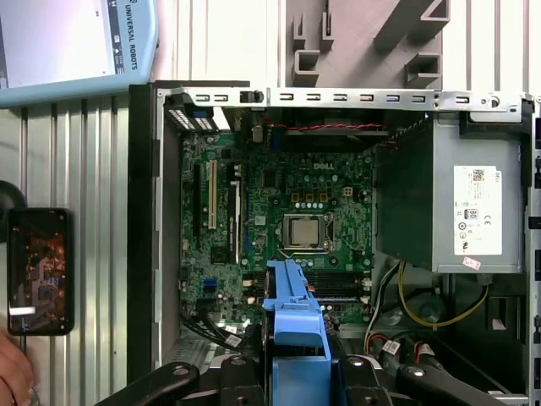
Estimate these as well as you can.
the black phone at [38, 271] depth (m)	0.427
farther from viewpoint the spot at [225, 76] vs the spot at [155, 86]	spot at [225, 76]
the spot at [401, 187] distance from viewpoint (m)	0.361
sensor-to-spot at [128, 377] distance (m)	0.268
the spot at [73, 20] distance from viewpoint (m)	0.409
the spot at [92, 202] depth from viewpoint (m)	0.441
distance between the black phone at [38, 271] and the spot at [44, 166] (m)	0.138
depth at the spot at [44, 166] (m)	0.441
